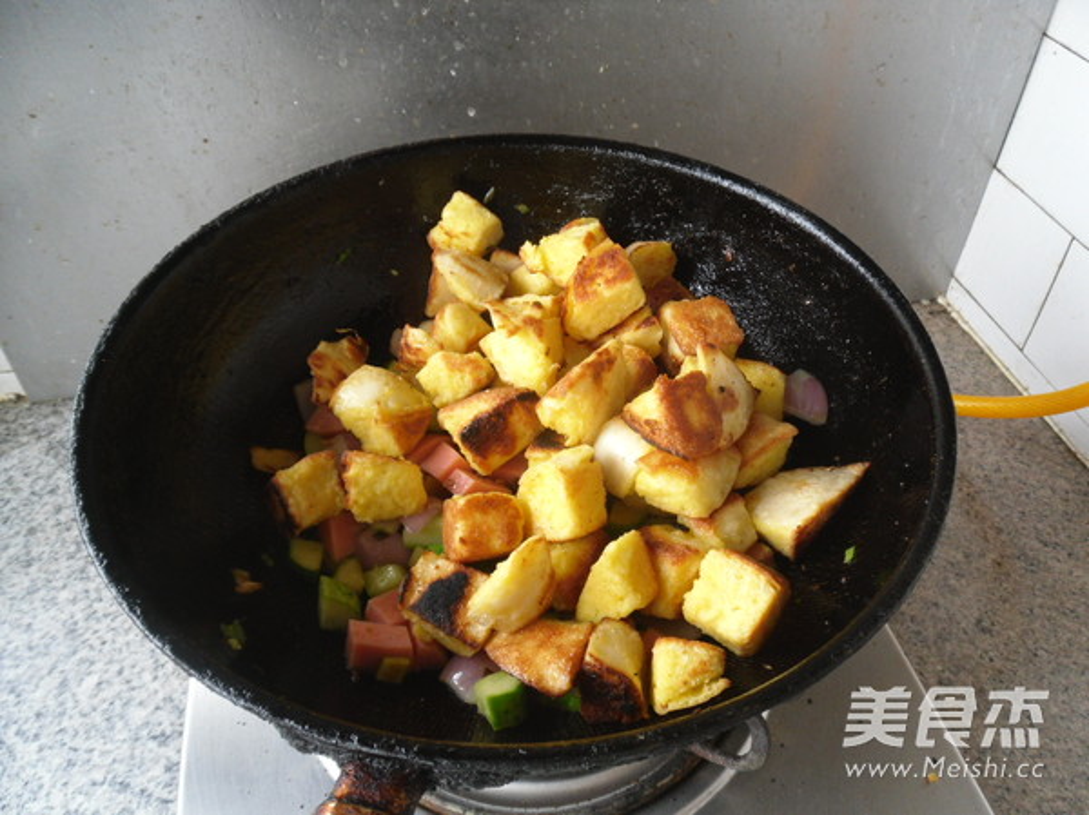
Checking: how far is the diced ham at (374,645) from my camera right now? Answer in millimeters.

527 mm.

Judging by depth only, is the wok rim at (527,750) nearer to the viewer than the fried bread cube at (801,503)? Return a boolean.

True

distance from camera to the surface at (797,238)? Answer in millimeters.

585 mm.

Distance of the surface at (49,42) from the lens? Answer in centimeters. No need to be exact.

62 cm.

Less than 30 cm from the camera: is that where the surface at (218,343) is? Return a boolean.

False

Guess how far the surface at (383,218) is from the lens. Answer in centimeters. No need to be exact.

63 cm.

